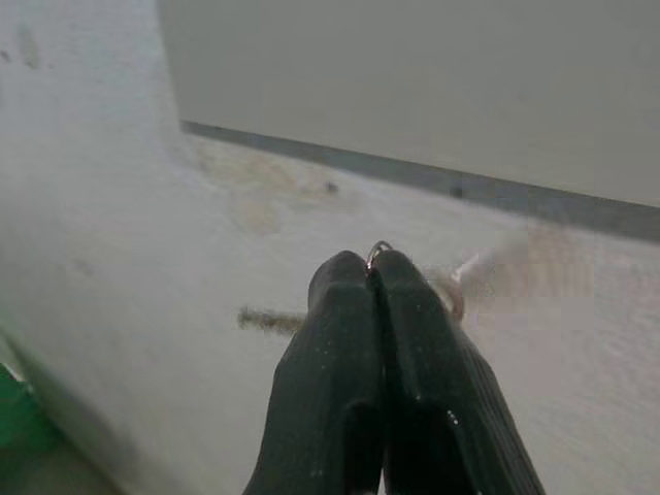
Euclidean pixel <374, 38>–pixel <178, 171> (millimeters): 137
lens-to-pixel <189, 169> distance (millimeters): 217
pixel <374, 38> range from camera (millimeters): 125
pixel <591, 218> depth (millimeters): 115
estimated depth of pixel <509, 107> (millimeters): 113
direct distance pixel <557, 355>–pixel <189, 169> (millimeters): 184
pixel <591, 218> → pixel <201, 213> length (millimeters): 181
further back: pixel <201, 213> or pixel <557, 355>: pixel <201, 213>
